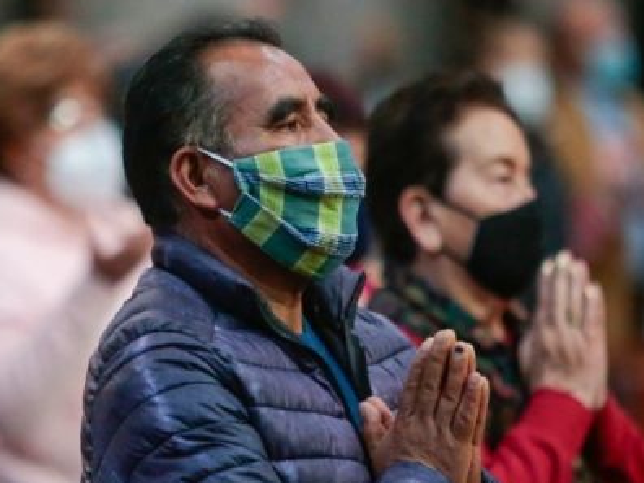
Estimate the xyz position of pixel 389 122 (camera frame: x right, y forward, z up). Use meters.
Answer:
(0.10, 7.97, 0.18)

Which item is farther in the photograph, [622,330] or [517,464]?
[622,330]

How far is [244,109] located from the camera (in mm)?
6319

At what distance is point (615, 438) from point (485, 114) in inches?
20.2

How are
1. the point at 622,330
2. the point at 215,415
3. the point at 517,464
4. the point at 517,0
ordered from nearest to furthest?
the point at 215,415
the point at 517,464
the point at 622,330
the point at 517,0

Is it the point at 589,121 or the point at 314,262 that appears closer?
the point at 314,262

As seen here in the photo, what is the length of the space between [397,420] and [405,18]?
23.7m

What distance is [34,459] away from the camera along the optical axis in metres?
10.2

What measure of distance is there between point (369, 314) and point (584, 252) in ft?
40.6

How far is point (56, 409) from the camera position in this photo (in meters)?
10.0

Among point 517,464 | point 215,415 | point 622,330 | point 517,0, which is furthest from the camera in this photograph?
point 517,0

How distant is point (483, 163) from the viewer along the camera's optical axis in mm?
7822

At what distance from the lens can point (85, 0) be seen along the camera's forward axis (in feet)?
86.8

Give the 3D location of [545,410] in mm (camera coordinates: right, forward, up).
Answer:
(313, 7491, -237)

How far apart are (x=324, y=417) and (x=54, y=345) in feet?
11.4

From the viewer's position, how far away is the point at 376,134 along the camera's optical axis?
805 centimetres

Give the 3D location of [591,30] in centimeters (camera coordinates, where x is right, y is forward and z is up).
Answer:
(112, 2232, 88)

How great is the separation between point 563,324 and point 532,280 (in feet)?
1.02

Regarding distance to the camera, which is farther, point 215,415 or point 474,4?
point 474,4

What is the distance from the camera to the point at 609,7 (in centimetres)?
2505

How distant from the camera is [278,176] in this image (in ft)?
20.5

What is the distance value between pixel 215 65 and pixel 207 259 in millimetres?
240

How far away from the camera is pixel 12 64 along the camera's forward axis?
10.7 metres
